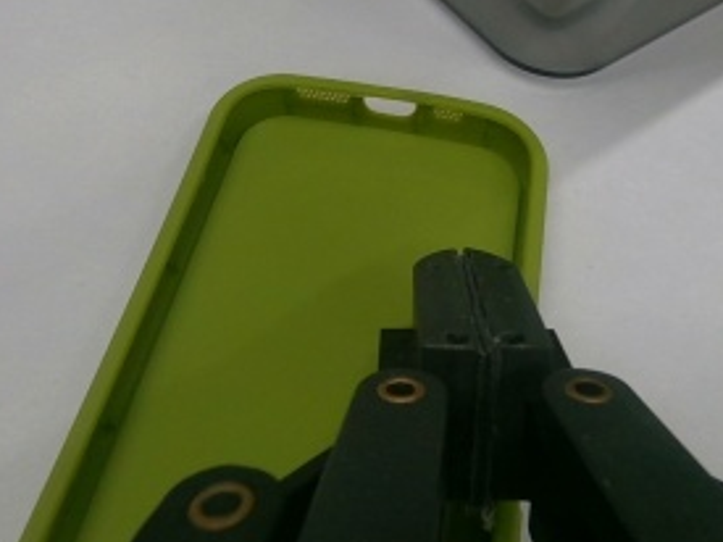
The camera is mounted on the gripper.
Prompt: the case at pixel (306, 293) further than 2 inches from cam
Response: yes

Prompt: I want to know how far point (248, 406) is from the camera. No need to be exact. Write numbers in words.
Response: five inches

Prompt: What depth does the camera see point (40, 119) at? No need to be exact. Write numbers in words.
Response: six inches

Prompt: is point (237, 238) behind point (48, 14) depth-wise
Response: no

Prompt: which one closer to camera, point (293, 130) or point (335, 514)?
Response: point (335, 514)

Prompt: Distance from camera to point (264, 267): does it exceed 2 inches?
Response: yes

